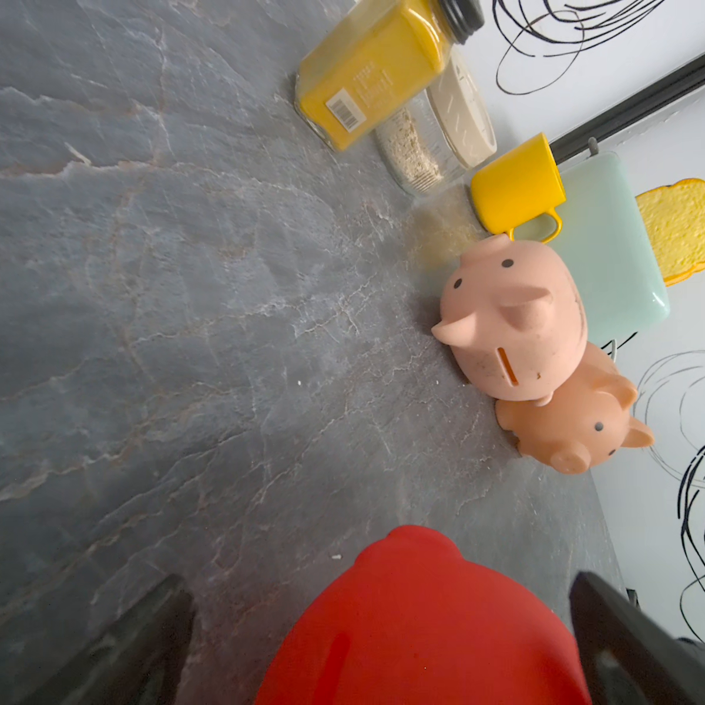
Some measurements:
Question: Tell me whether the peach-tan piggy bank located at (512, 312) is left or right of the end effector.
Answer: right

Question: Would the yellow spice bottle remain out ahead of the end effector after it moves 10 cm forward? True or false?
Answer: true

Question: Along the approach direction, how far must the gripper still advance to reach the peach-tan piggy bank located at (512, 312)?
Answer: roughly 17.5 cm

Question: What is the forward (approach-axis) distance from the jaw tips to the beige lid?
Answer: roughly 26.2 cm

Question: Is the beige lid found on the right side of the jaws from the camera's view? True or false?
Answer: true

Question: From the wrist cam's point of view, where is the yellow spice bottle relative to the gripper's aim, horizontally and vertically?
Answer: right: 0.1 cm; up: 12.6 cm

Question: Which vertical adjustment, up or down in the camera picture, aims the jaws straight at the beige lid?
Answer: up

